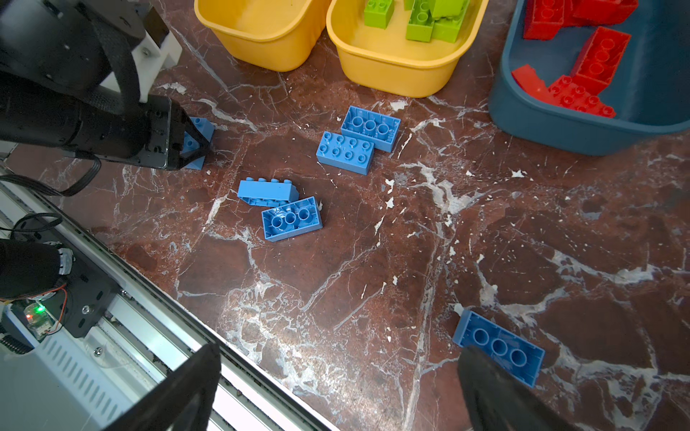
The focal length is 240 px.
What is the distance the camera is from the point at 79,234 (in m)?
0.345

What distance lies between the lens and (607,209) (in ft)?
0.814

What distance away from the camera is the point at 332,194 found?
11.76 inches

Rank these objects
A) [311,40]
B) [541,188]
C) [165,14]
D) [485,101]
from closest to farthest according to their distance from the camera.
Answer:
1. [541,188]
2. [485,101]
3. [311,40]
4. [165,14]

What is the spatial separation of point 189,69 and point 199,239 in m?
0.262

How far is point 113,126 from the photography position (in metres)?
0.211

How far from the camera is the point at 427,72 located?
0.845ft

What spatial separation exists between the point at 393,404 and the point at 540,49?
16.28 inches

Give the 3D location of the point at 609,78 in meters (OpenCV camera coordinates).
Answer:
(0.284, -0.135, 0.252)

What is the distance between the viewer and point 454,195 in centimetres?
27.5

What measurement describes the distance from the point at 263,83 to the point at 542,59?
360 mm

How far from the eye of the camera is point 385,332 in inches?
9.99

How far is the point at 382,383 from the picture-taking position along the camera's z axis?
0.243m

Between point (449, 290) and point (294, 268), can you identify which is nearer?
point (449, 290)

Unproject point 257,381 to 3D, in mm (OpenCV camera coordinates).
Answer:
(-86, 170, 268)

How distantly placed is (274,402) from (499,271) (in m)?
0.268

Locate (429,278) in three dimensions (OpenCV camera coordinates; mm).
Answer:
(100, 62, 259)

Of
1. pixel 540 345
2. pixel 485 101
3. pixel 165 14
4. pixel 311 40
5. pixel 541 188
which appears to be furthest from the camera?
pixel 165 14

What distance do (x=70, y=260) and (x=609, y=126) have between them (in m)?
0.608

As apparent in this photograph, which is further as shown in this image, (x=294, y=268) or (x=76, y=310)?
(x=76, y=310)

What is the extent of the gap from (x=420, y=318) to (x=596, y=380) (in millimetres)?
156

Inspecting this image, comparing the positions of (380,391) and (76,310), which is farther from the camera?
(76,310)

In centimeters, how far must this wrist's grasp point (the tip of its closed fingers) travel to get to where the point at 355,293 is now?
17.7

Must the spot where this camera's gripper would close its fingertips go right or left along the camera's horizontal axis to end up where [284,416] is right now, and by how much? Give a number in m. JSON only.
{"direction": "left", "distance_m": 0.052}

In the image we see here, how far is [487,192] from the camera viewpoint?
10.65 inches

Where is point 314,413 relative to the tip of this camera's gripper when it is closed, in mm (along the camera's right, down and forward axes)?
(-21, 136, 153)

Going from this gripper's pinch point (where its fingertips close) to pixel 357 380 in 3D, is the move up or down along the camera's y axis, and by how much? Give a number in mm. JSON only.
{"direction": "down", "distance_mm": 105}
